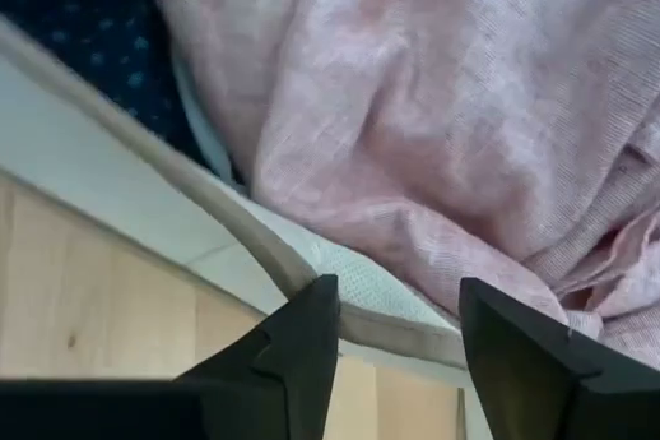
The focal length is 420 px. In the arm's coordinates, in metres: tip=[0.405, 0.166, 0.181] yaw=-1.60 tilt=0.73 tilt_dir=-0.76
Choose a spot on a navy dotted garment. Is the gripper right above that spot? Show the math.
Navy dotted garment: at (103, 36)
Where the gripper would land: (371, 301)
Gap right in the picture ≈ -0.081 m
Gap up in the picture ≈ 0.143 m
Picture right, in the arm's axes = (cos(yaw), sin(yaw)) = (cos(-1.60), sin(-1.60)) = (-0.029, -1.000)
Picture up, in the arm's axes = (-sin(yaw), cos(yaw)) = (1.000, -0.029)
Move = gap right * picture right + gap up * picture up = -0.081 * (-0.029, -1.000) + 0.143 * (1.000, -0.029) = (0.145, 0.077) m
Target = tip + move = (0.405, 0.166) + (0.145, 0.077) = (0.550, 0.243) m
Distance to move = sqrt(0.145^2 + 0.077^2) = 0.164 m
Lined up (within 0.02 m)? 0.164 >= 0.02, so no
